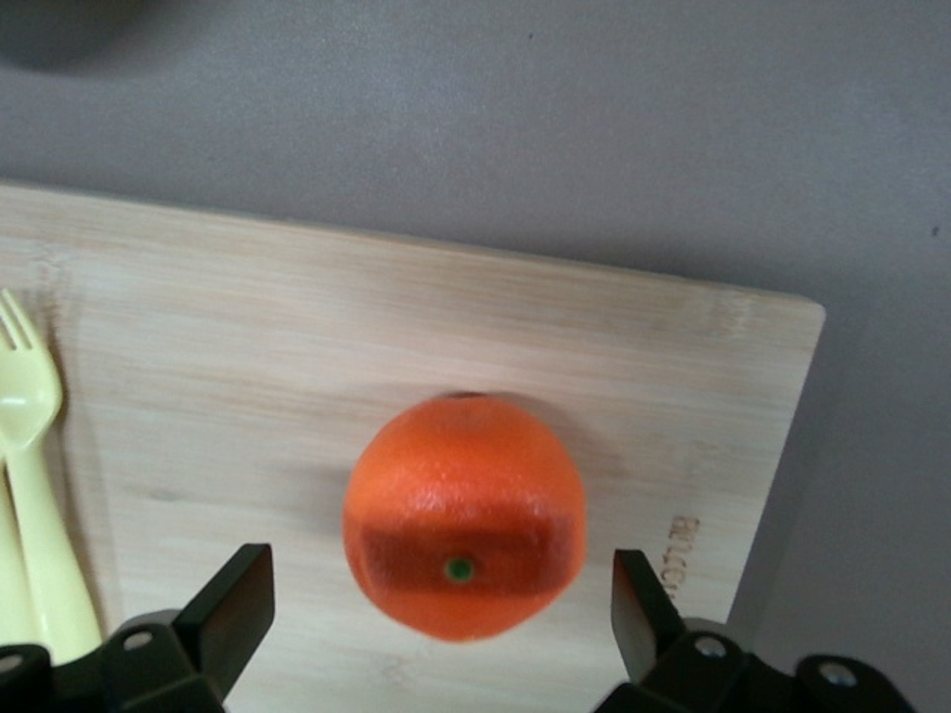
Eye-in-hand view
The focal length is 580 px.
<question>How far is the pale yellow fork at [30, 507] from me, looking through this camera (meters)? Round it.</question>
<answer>Roughly 0.21 meters</answer>
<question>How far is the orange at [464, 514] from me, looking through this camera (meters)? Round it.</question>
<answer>Roughly 0.16 meters</answer>
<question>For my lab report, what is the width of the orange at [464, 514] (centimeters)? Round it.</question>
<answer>Roughly 7 centimeters</answer>
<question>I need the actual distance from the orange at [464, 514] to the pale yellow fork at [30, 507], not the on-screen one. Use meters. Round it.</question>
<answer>Roughly 0.17 meters</answer>
